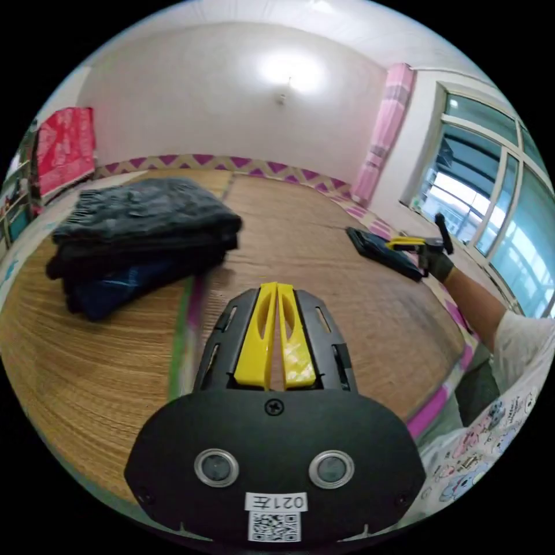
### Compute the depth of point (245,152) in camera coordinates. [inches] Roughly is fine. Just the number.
54

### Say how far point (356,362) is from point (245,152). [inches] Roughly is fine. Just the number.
77

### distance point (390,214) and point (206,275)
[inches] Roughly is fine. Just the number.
72

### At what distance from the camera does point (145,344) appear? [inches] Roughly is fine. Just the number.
8

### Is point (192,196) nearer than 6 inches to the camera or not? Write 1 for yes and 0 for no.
0

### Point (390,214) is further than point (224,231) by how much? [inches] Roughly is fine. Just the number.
43

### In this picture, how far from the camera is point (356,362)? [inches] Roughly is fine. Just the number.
11

